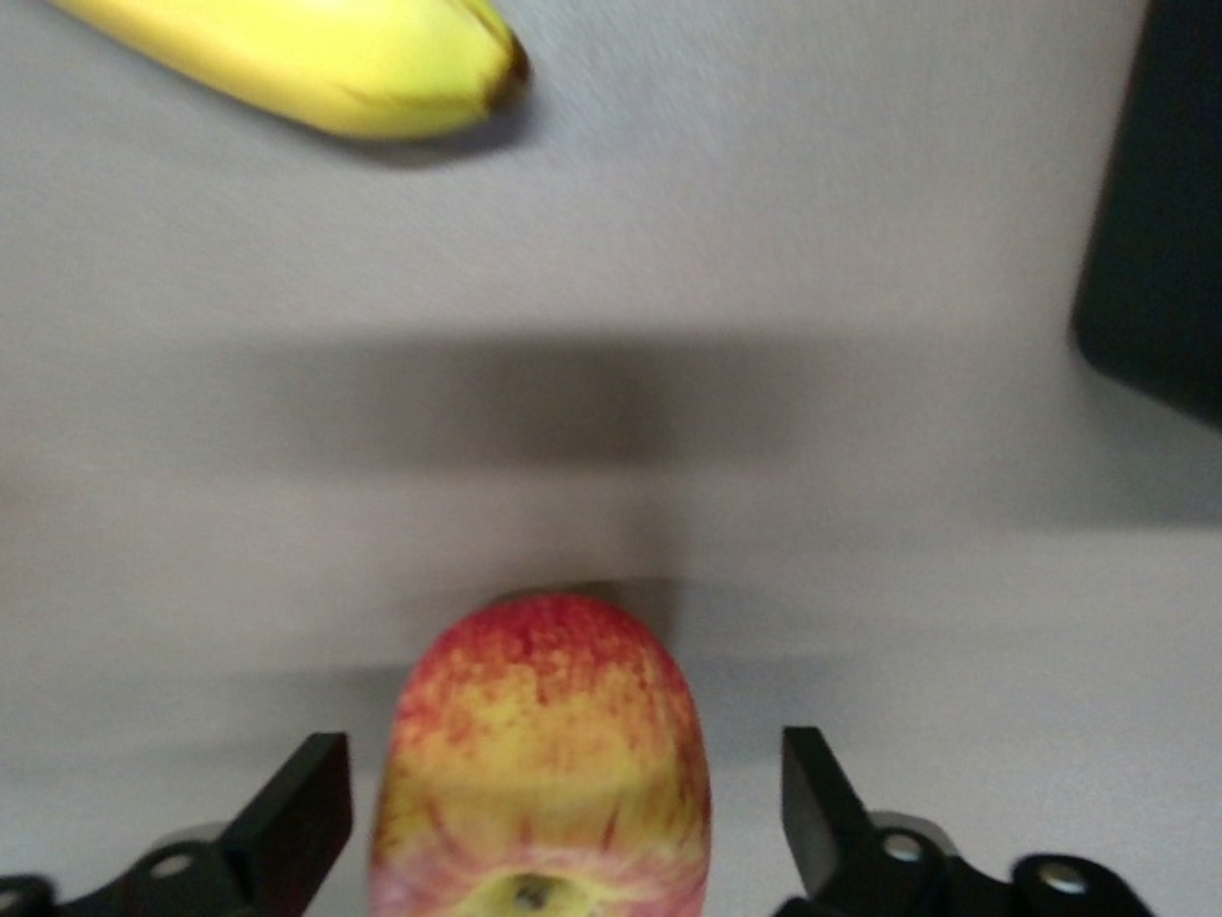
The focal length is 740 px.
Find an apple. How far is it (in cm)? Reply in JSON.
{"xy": [545, 778], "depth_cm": 11.8}
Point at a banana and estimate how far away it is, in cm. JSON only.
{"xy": [350, 67], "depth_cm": 10.8}
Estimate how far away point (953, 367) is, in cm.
16.1
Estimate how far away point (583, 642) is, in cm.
14.3
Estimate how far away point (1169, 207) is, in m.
0.13
